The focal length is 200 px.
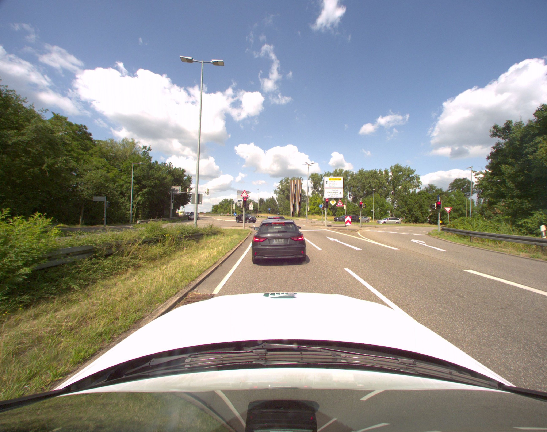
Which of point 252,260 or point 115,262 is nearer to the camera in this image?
point 115,262

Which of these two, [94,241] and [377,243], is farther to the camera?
[377,243]

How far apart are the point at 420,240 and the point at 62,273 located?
15304 millimetres

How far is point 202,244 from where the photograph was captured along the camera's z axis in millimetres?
9213

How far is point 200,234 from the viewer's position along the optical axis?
11.4 m

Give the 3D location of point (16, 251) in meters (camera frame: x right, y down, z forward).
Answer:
(-3.84, 0.53, 3.01)

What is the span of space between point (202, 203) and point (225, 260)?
18.8 ft

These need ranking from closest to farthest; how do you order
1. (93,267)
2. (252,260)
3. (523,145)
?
(93,267) < (252,260) < (523,145)

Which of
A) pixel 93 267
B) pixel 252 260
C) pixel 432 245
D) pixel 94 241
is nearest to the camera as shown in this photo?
pixel 93 267

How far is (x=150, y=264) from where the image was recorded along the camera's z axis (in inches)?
209

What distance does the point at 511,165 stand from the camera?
19.7 meters

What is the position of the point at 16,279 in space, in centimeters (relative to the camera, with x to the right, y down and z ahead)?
(-382, 93, 300)

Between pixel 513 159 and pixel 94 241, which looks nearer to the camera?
pixel 94 241

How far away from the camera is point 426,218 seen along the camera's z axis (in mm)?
73189

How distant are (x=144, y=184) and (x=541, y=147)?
138 ft

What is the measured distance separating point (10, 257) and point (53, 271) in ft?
3.09

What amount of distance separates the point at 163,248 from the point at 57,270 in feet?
8.89

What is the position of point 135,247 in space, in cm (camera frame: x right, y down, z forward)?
(-380, 87, 550)

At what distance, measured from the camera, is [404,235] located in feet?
52.3

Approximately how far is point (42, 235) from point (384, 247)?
428 inches

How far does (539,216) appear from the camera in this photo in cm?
1389

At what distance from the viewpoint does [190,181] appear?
55.7 meters

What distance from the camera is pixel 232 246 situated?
30.8 feet
